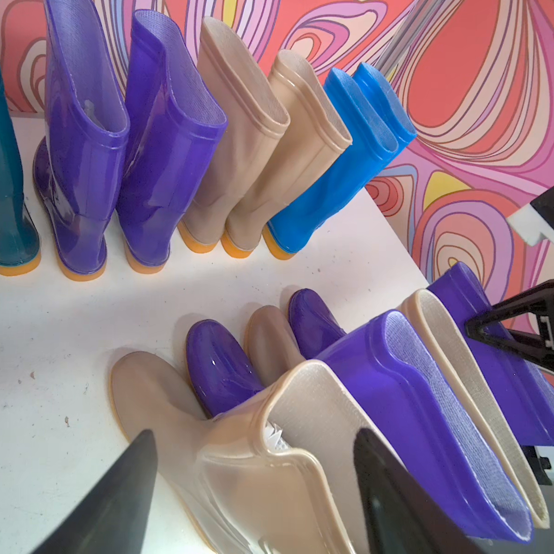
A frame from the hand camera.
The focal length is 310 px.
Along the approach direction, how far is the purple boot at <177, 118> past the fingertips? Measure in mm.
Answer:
Around 223 mm forward.
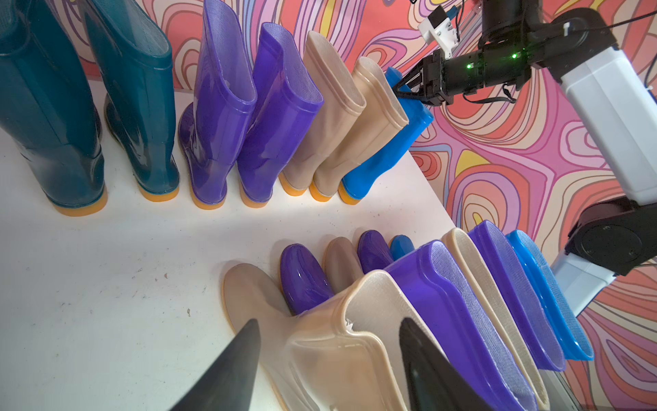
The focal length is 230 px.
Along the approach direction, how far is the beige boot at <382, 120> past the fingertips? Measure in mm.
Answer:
Around 346 mm forward.
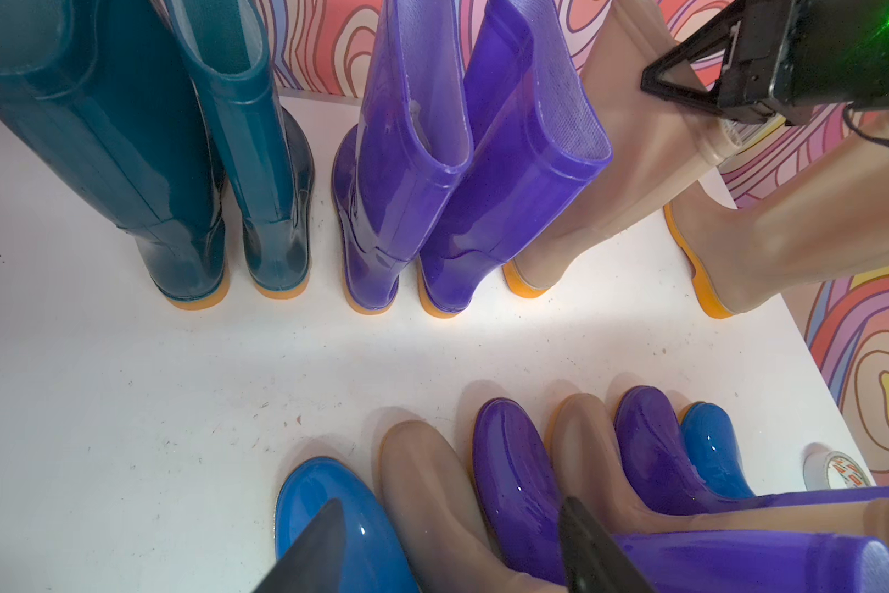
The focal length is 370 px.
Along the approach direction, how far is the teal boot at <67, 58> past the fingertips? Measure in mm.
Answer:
Around 103 mm forward.
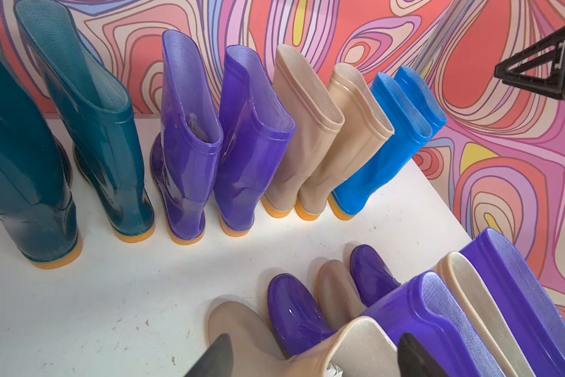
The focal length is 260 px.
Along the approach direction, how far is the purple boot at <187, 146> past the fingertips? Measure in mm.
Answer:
Around 194 mm forward.
